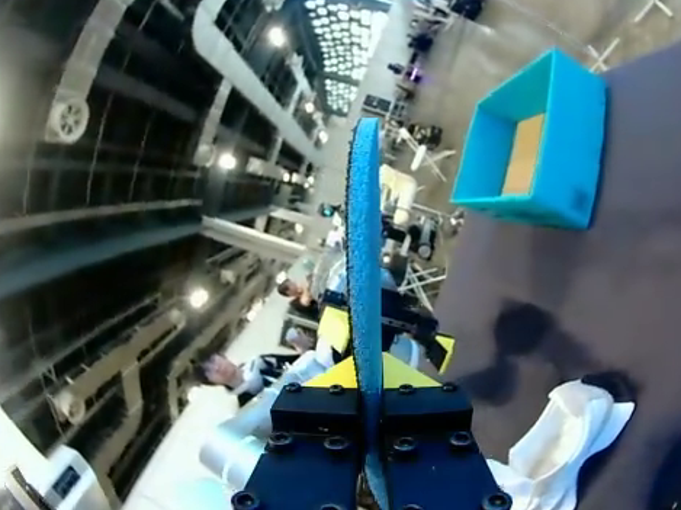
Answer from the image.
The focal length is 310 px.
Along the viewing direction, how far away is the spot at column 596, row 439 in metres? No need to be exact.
0.2
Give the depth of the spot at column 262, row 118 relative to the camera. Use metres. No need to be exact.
6.8
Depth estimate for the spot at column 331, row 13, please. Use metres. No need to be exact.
5.8
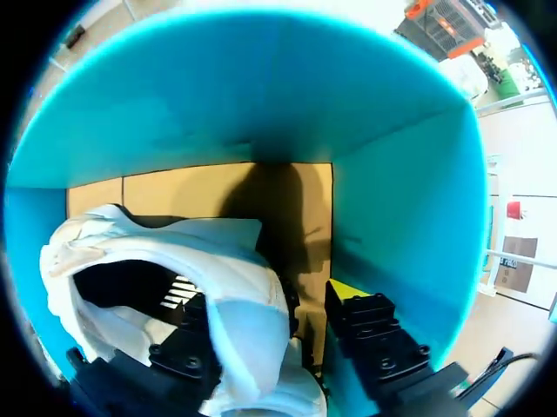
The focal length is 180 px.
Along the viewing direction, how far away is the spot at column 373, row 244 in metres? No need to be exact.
0.1
